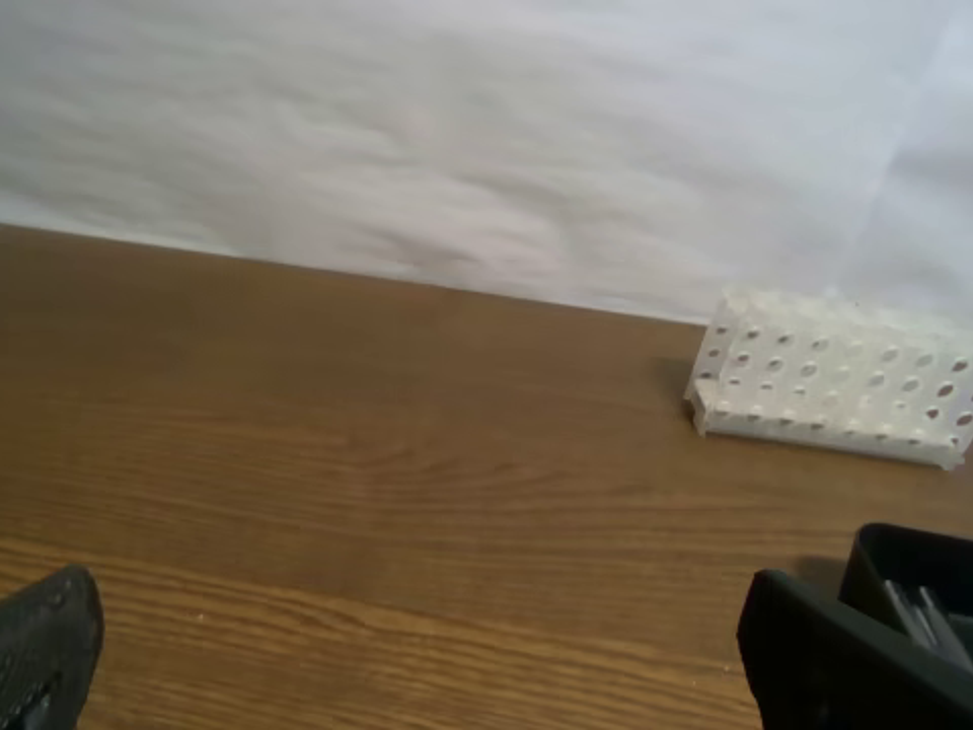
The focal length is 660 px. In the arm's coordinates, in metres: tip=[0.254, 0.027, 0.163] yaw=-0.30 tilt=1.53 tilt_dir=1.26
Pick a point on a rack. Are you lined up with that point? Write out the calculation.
Rack: at (852, 380)
Going straight down, the gripper lands: below the picture
Error right in the picture ≈ 0.282 m
Error up in the picture ≈ 0.325 m
Picture right, in the arm's axes = (cos(yaw), sin(yaw)) = (cos(-0.30), sin(-0.30)) = (0.955, -0.296)
Picture up, in the arm's axes = (-sin(yaw), cos(yaw)) = (0.296, 0.955)
Move = error right · picture right + error up · picture up = 0.282 · (0.955, -0.296) + 0.325 · (0.296, 0.955) = (0.366, 0.227) m
Target = tip + move = (0.254, 0.027) + (0.366, 0.227) = (0.620, 0.254) m
Distance to move = √(0.366² + 0.227²) = 0.431 m
Lined up (within 0.02 m)? 0.431 ≥ 0.02, so no
